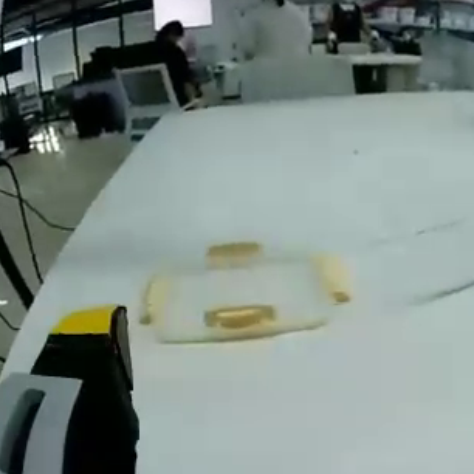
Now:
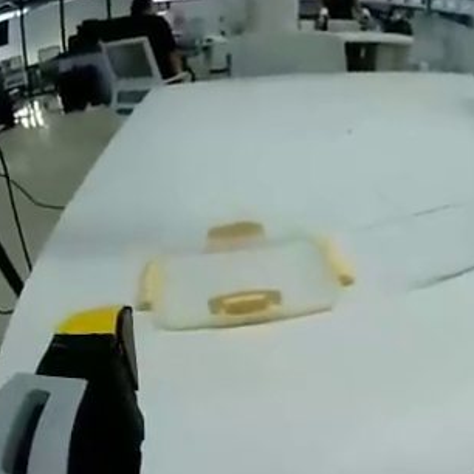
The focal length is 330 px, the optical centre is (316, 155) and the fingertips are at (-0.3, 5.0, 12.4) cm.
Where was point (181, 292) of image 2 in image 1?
[181, 307]
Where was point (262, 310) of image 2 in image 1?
[257, 324]
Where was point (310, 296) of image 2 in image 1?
[305, 312]
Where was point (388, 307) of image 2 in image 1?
[383, 323]
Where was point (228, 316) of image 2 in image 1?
[224, 330]
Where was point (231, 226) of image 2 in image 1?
[230, 246]
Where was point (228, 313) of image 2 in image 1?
[224, 327]
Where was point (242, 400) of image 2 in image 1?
[233, 408]
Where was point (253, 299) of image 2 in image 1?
[247, 314]
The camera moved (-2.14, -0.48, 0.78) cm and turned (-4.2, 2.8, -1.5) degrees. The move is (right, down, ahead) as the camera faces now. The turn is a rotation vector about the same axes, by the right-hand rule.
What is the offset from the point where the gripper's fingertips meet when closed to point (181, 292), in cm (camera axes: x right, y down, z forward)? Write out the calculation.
Match in image 1: (181, 307)
Lens distortion: too large to triangulate
Depth by eye ≈ 27.9 cm
Right of the camera ≈ -13.0 cm
Down from the camera ≈ 13.3 cm
Offset = (right, down, depth) − fingertips = (-13.0, 13.3, 27.9) − (-0.3, 5.0, 12.4) = (-12.7, 8.3, 15.5) cm
Between the fingers? no
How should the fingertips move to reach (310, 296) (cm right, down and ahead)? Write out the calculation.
Match in image 1: (305, 312)
Lens distortion: significant, but it mostly cancels in the depth
Without the rotation = (305, 312) rotated by (4.2, -2.8, 1.5) degrees = (286, 283)
Disparity in x = 286 − 310 = -24 px
Pixels from centre = 286 − 316 = -30 px
Depth = (focal length × move right − pixels from centre × move ahead) ÷ disparity = (330 × (-2.14) − (-30) × 0.78) ÷ (-24) = (-706.2 − (-23.4)) ÷ (-24) = -682.8 ÷ (-24) = 28.4 cm
Right of the camera ≈ -0.6 cm
Down from the camera ≈ 13.1 cm
Offset = (right, down, depth) − fingertips = (-0.6, 13.1, 28.4) − (-0.3, 5.0, 12.4) = (-0.3, 8.1, 16.0) cm
Between the fingers? no
